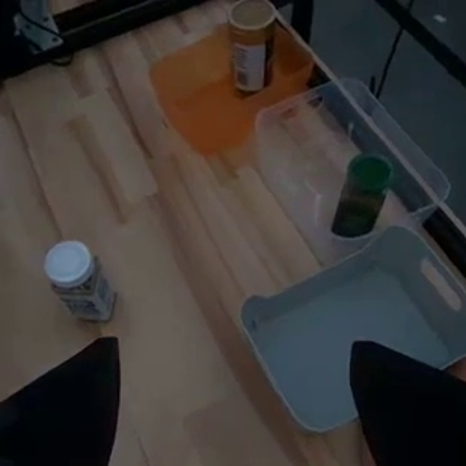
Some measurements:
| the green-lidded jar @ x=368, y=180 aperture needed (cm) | 4.1 |
